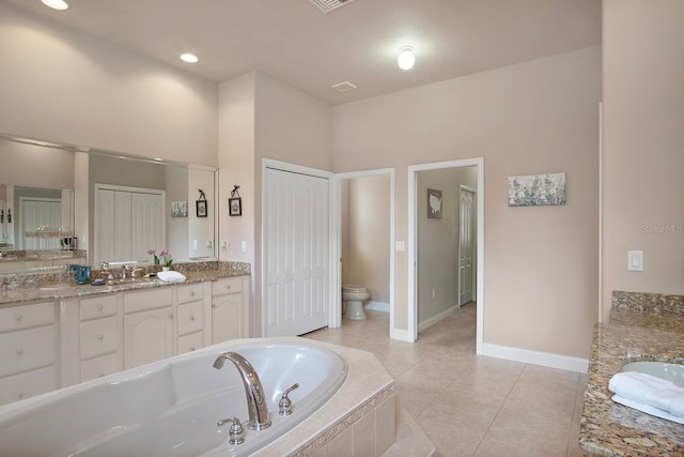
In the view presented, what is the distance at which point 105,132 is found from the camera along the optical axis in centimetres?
316

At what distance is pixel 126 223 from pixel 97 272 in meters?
0.50

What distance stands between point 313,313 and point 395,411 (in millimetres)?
2612

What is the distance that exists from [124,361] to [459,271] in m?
4.78

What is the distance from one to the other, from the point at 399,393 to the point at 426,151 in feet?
8.20

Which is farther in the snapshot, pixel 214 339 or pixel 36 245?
pixel 214 339

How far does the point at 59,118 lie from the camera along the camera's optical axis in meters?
2.90

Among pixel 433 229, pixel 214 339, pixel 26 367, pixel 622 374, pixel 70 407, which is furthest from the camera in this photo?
pixel 433 229

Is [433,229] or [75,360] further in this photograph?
[433,229]

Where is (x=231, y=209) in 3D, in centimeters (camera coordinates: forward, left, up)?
(392, 118, 21)

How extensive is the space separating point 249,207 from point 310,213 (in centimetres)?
90

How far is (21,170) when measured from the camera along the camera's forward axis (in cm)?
278

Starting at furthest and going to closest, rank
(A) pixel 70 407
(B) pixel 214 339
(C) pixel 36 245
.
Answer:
(B) pixel 214 339, (C) pixel 36 245, (A) pixel 70 407

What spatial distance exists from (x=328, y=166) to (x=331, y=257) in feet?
3.84

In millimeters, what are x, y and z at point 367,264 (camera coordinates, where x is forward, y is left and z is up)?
(6023, -412, -596)

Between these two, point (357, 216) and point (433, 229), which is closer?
point (433, 229)

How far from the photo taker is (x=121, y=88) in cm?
324

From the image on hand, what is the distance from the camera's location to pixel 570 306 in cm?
329

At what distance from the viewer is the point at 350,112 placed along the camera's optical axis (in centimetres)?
464

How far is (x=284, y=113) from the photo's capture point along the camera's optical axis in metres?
4.09

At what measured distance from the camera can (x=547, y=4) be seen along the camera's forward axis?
2.58 metres

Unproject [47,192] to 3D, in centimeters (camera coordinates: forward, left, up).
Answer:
(291, 233, 29)

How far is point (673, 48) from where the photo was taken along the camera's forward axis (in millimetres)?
1870
